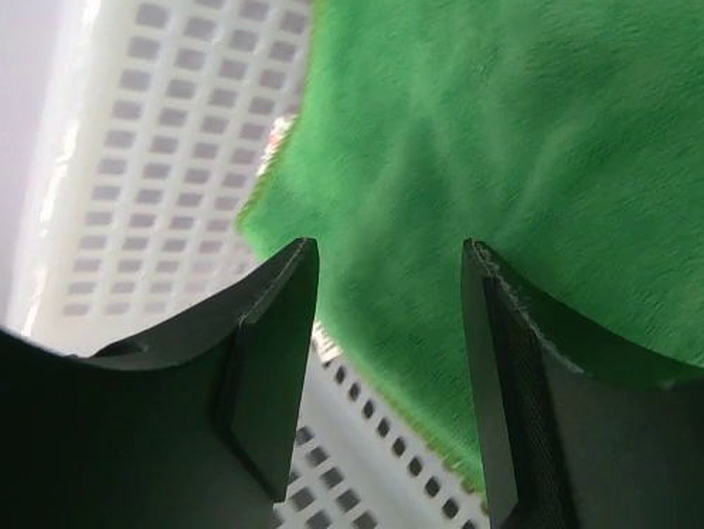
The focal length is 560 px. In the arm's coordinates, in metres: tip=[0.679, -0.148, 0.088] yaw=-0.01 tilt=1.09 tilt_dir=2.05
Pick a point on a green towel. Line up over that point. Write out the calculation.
Green towel: at (580, 95)
Spot straight below the gripper: (406, 252)
Error right in the image ≈ 0.051 m
Error up in the image ≈ 0.038 m
Image right, in the arm's axes = (cos(yaw), sin(yaw)) = (cos(-0.01), sin(-0.01)) = (1.000, -0.010)
Image up, in the arm's axes = (-sin(yaw), cos(yaw)) = (0.010, 1.000)
Move = error right × image right + error up × image up = 0.051 × (1.000, -0.010) + 0.038 × (0.010, 1.000) = (0.051, 0.037) m
Goal = tip + move = (0.679, -0.148) + (0.051, 0.037) = (0.730, -0.111) m
Distance to move = √(0.051² + 0.037²) = 0.063 m
Lined up already (within 0.02 m)? 0.063 ≥ 0.02, so no
